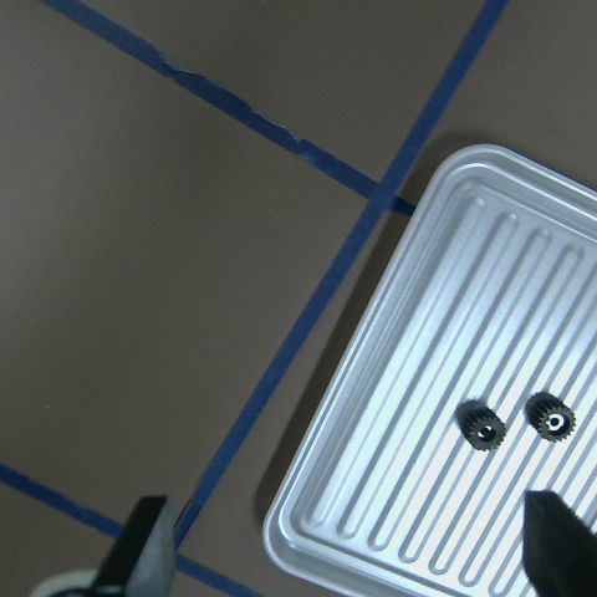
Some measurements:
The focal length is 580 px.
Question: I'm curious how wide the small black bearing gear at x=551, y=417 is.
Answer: Roughly 0.021 meters.

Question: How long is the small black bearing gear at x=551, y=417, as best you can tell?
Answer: Around 0.031 meters, longest side.

